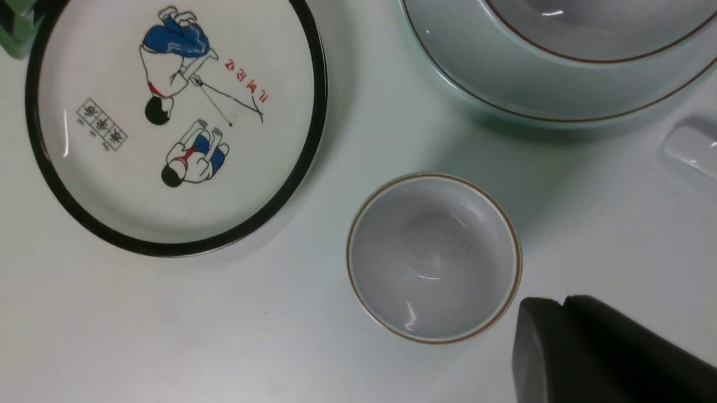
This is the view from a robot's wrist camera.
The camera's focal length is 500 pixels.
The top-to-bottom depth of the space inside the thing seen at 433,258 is 69 millimetres.
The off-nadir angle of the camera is 11 deg.
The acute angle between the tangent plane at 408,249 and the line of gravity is 84 deg.
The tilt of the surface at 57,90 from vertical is 53 deg.
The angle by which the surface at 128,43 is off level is 3 deg.
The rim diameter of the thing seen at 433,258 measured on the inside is 66 millimetres.
